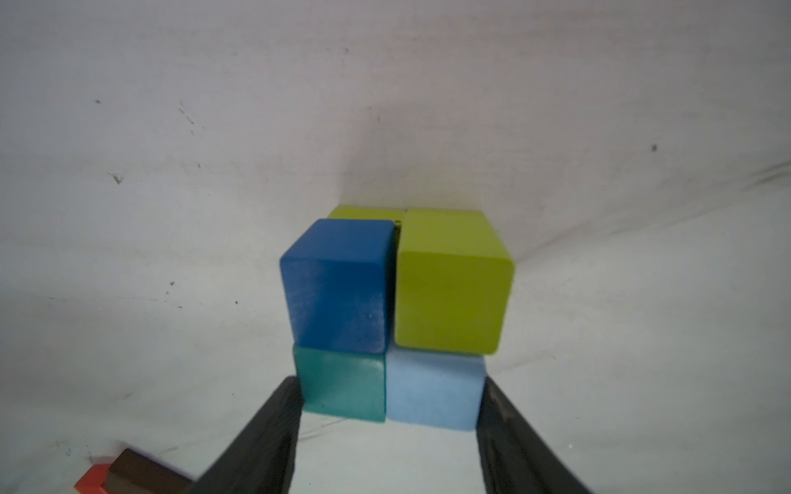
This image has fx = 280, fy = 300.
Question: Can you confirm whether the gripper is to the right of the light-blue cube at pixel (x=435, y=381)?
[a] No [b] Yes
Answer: a

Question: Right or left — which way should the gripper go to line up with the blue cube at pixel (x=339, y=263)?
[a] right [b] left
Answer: b

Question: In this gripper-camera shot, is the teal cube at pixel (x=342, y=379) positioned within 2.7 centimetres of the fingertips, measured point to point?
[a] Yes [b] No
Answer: a

